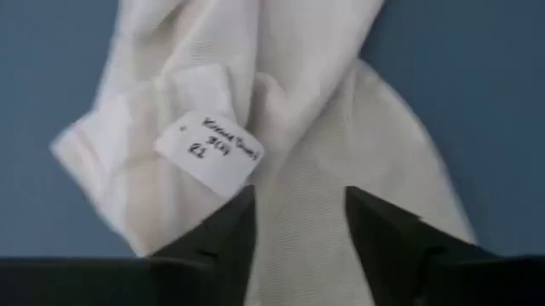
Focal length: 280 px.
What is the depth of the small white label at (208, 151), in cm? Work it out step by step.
Physical span ≈ 3.5 cm
Edges: (191, 174), (231, 121)
Span in the image = sqrt((231 - 191)^2 + (174 - 121)^2) = 66 px
Depth = focal length * physical span / span in the image = 280 * 3.5 / 66 = 14.8 cm
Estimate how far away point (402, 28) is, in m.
0.177
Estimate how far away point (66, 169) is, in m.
0.207
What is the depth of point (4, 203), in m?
0.213
